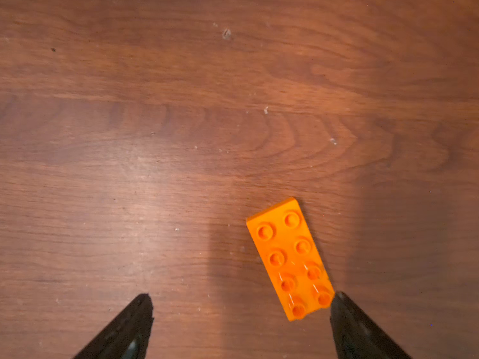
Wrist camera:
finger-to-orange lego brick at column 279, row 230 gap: 0.044 metres.
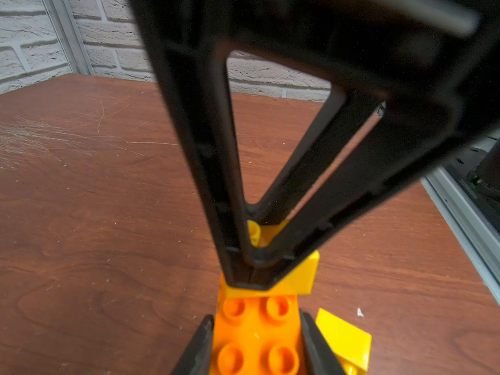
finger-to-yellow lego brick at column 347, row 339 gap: 0.062 metres.
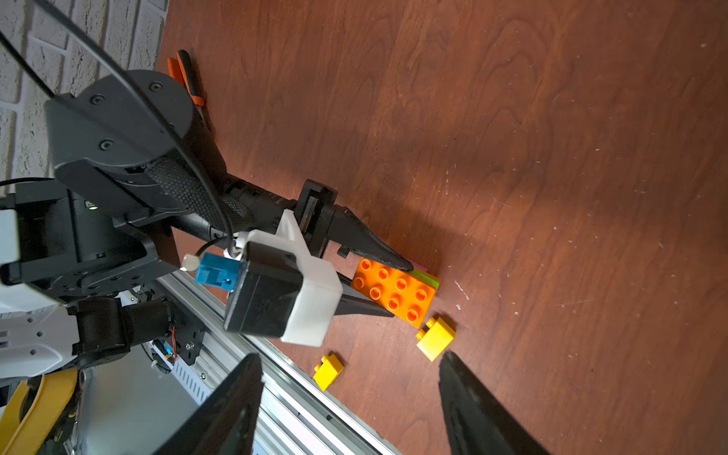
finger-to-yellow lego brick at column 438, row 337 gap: 0.167 metres.
